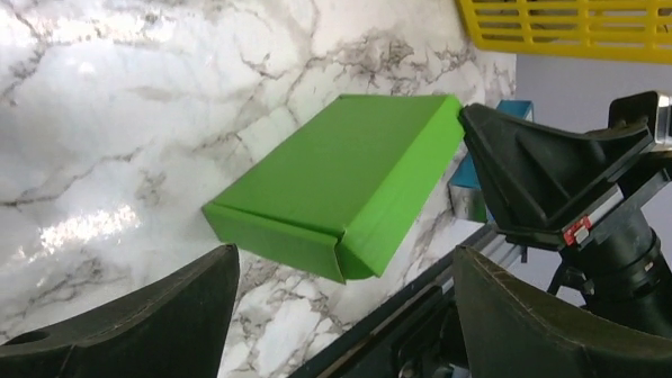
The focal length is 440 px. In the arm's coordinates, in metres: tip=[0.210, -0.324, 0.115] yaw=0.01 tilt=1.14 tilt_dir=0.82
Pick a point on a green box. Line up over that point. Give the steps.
Green box: pixel (329, 206)
Where the gripper would land: (169, 222)
Offset right in the picture ≈ 0.033 m
Offset up in the picture ≈ 0.010 m
Picture right, in the arm's axes = (cos(yaw), sin(yaw)) = (cos(0.01), sin(0.01)) = (1.000, 0.010)
Picture up, in the arm's axes = (-sin(yaw), cos(yaw)) = (-0.010, 1.000)
Move = offset right × picture right + offset up × picture up = 0.033 × (1.000, 0.010) + 0.010 × (-0.010, 1.000) = (0.033, 0.010) m
New position = tip + move = (0.210, -0.324) + (0.033, 0.010) = (0.243, -0.314) m
Length of the move = √(0.033² + 0.010²) = 0.034 m
Lined up before moving (within 0.02 m)? 0.034 ≥ 0.02, so no
